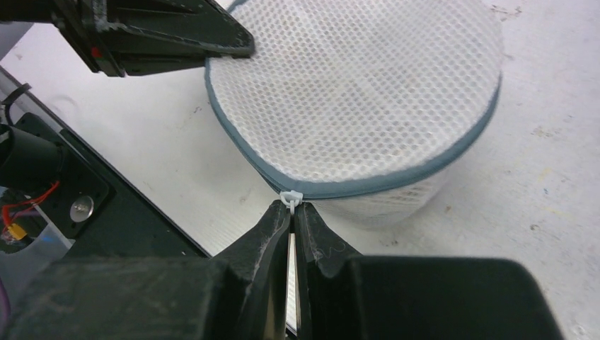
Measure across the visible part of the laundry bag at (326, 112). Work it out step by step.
Real size ≈ 13.4 cm
Endpoints: (215, 112), (492, 112)
Apparent size = 492 - 215 = 277 px
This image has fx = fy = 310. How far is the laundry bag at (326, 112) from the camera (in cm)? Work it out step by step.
Depth = focal length × real size / apparent size = 310 × 13.4 / 277 = 15.0 cm
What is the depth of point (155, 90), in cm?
37.4
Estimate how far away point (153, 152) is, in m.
0.35
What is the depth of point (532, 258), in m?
0.23
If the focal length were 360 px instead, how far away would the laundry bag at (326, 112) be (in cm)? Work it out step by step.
Depth = focal length × real size / apparent size = 360 × 13.4 / 277 = 17.4 cm
